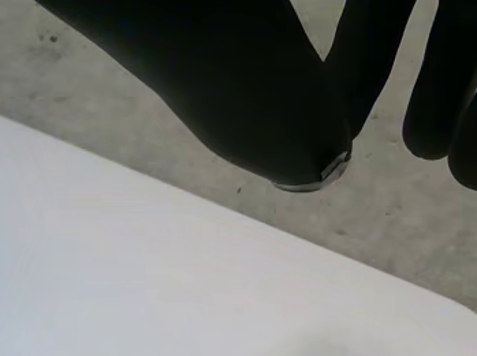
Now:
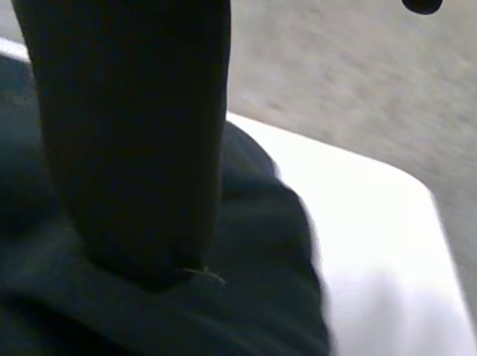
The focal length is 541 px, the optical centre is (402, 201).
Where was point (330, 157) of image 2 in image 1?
[394, 291]
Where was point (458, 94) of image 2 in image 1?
out of view
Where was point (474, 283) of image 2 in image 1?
out of view
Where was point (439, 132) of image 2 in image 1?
out of view
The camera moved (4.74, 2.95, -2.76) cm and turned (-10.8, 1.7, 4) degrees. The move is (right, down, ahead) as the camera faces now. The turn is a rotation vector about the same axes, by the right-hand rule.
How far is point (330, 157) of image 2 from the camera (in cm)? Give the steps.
In image 1: (394, 291)
Lens distortion: small
With the camera's turn undone = (394, 291) rotated by (10.8, -1.7, -4) degrees = (381, 189)
Shift in x = 381 - 330 = 51 px
Pixels from centre = 381 - 402 = -21 px
Depth = (focal length * move right - pixels from centre * move ahead) / shift = (541 * 4.74 - (-21) * (-2.76)) / 51 = (2564.34 - 57.96) / 51 = 2506.38 / 51 = 49.1 cm
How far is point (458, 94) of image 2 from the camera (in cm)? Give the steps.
In image 1: out of view, so can't triangulate
Depth ≈ 51.3 cm
